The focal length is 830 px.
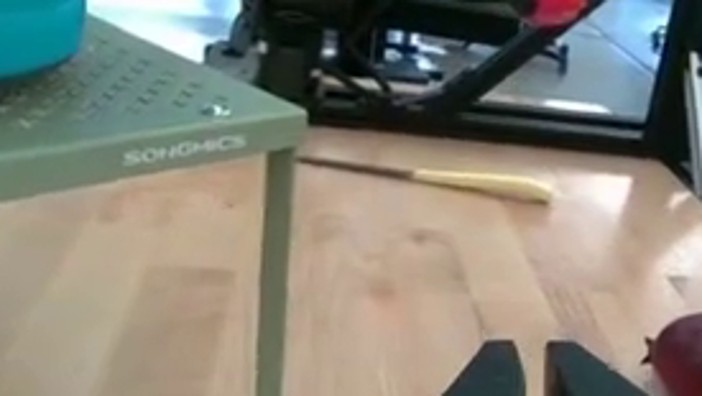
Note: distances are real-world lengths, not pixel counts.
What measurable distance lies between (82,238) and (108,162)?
29.1 centimetres

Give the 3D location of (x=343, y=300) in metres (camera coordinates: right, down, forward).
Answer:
(-0.003, 0.058, 0.473)

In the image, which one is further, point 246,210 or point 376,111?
point 376,111

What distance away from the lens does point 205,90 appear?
286 mm

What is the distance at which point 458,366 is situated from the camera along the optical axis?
42.1cm

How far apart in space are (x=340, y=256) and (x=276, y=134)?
0.843 ft

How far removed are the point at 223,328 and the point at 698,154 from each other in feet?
1.585

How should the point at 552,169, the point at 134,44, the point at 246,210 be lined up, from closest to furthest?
the point at 134,44 < the point at 246,210 < the point at 552,169

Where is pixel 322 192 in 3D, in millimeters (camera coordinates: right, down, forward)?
(-19, -3, 614)

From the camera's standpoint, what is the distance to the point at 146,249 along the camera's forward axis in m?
0.505

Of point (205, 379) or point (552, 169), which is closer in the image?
point (205, 379)

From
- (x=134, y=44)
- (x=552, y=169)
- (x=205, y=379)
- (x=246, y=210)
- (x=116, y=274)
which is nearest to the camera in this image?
(x=134, y=44)

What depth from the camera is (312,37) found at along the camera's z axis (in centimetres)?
75.9

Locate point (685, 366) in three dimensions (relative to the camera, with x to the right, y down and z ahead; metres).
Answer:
(0.166, 0.084, 0.392)

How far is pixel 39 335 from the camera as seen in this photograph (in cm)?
41.4

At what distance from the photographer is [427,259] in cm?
53.1

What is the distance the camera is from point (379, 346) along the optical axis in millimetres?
433

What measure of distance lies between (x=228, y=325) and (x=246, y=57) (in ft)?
1.568

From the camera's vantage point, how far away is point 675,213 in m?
0.646

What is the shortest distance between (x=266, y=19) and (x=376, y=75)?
123 millimetres

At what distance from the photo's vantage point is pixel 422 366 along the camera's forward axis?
1.372 ft

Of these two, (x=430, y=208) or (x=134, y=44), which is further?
(x=430, y=208)

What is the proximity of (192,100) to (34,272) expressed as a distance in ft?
0.795
